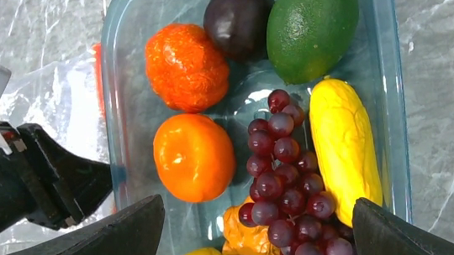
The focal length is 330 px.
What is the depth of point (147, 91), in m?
0.378
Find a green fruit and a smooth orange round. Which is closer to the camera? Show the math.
Green fruit: pixel (313, 23), depth ≈ 23.1 cm
Smooth orange round: pixel (193, 157), depth ≈ 28.6 cm
Depths: 23.1 < 28.6
Closer to the camera: green fruit
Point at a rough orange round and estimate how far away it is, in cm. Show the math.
Position in the image: (185, 66)
Edges: (157, 32), (212, 105)
Size in pixels = √((212 − 157)² + (105 − 32)²) = 91 px
Physical size ≈ 7.7 cm
Depth = focal length × physical size ÷ size in pixels = 330 × 7.7 ÷ 91 = 27.9 cm
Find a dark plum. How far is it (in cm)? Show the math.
Position in the image: (237, 18)
Edges: (204, 15), (267, 25)
Size in pixels = √((267 − 204)² + (25 − 15)²) = 64 px
Physical size ≈ 5.3 cm
Depth = focal length × physical size ÷ size in pixels = 330 × 5.3 ÷ 64 = 27.3 cm
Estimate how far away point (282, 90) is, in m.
0.291
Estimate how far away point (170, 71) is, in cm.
28.5
